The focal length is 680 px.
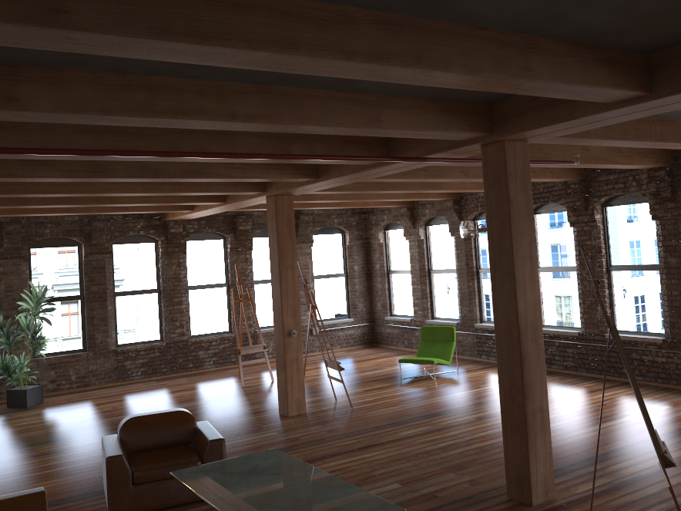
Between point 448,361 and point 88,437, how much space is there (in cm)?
590

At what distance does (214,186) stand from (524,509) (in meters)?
5.49

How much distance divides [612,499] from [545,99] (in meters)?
3.38

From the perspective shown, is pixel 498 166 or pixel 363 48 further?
pixel 498 166

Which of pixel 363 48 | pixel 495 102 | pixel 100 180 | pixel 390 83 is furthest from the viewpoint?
pixel 100 180

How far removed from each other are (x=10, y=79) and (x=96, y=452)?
19.1 ft

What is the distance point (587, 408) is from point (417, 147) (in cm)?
454

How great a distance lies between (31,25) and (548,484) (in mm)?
5291

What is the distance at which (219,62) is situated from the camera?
3098 mm

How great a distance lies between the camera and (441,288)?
14227 millimetres

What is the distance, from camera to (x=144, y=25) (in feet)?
8.86

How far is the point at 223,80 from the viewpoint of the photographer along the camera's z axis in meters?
4.42

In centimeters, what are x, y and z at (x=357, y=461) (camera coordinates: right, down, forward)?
(18, 218, 736)

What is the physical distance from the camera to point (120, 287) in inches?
524

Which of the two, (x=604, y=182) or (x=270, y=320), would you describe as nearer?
(x=604, y=182)

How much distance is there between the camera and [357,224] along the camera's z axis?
15994 millimetres

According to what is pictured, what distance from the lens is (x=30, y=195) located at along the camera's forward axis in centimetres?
796

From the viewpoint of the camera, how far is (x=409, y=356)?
14.2 metres

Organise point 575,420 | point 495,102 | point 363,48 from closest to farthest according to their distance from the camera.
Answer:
1. point 363,48
2. point 495,102
3. point 575,420

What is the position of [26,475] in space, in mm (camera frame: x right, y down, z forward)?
(-3457, 2413, 7623)

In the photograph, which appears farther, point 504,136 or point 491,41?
point 504,136

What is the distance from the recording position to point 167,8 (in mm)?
2752

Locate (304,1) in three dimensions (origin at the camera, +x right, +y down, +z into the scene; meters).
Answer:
(-0.17, -1.17, 3.09)
